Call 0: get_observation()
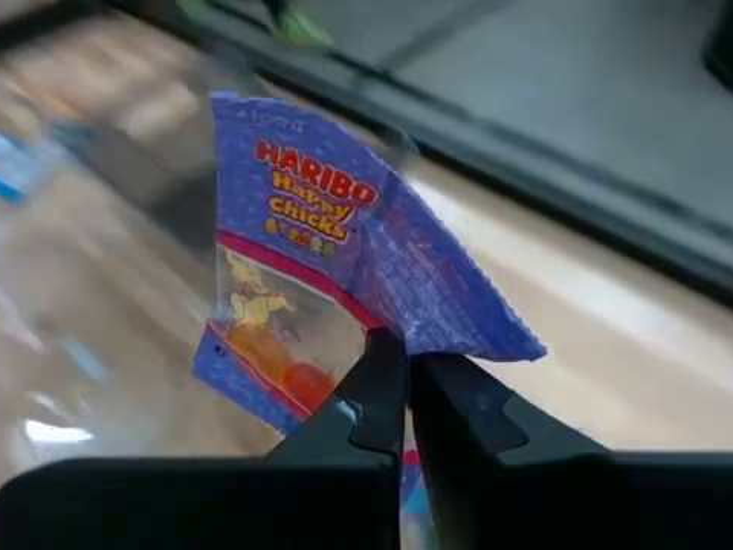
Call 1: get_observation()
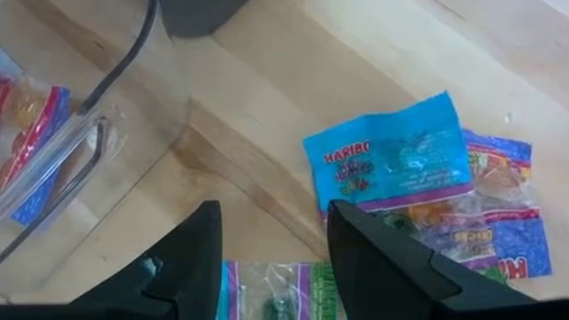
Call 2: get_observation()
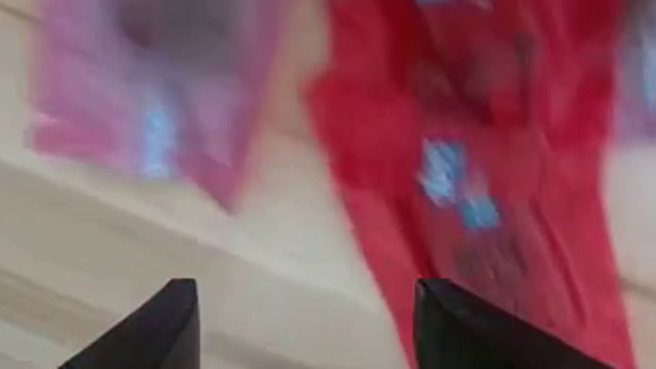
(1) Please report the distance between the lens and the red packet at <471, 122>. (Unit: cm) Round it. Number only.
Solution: 14
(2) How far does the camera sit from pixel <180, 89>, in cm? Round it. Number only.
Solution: 14
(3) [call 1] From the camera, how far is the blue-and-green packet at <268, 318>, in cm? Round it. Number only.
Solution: 19
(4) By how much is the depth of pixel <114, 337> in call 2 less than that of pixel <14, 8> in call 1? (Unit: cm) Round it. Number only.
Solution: 14
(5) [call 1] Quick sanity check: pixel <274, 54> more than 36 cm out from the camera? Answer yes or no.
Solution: No
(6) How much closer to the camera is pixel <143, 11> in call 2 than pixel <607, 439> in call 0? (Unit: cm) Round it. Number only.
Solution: 12
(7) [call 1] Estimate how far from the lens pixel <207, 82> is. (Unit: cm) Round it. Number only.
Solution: 22
